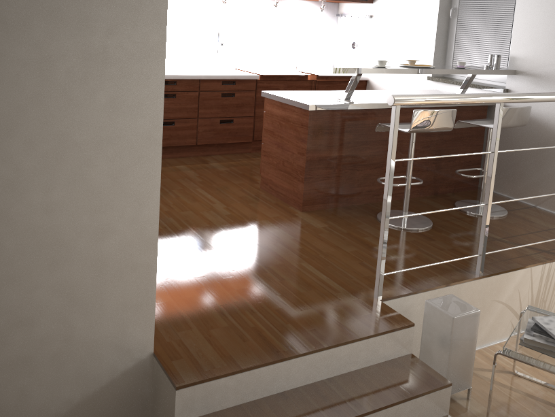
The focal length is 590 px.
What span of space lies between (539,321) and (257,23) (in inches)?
172

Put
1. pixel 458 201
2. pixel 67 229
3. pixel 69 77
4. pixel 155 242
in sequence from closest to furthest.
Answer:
pixel 69 77
pixel 67 229
pixel 155 242
pixel 458 201

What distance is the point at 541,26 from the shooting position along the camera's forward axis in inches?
183

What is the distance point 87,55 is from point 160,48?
0.27 meters

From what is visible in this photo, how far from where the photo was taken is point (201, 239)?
3.75m

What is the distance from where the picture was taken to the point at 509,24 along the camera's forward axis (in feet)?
16.6

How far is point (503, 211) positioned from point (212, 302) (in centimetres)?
270

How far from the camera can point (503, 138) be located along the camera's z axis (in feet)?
16.8

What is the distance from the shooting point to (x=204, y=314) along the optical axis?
2895mm

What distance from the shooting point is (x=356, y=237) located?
13.1ft

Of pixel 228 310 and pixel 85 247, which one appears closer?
pixel 85 247

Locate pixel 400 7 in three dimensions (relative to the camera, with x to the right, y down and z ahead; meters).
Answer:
(1.27, -2.04, 5.91)

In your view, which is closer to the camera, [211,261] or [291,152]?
[211,261]

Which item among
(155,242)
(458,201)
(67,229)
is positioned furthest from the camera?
(458,201)

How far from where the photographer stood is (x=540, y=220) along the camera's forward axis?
464cm

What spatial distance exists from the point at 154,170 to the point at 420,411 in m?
1.54

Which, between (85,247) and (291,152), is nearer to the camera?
(85,247)

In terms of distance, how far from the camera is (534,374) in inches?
139

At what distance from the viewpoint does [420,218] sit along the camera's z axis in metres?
4.40

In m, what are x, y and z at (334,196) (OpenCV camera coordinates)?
(0.42, -0.09, 4.51)

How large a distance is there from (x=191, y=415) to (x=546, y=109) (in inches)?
146

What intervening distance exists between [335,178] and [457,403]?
1.77 meters

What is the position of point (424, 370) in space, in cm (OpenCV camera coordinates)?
(66, 72, 291)
